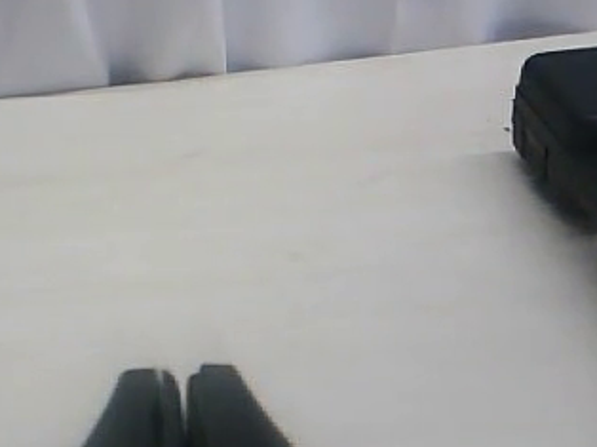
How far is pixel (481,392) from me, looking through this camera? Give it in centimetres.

39.3 cm

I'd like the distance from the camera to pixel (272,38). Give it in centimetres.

68.7 cm

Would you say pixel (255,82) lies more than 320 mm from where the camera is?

yes

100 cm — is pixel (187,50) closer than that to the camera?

yes

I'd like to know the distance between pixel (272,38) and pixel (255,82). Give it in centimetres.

4.4 cm

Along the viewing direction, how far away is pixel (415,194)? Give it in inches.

20.6 in

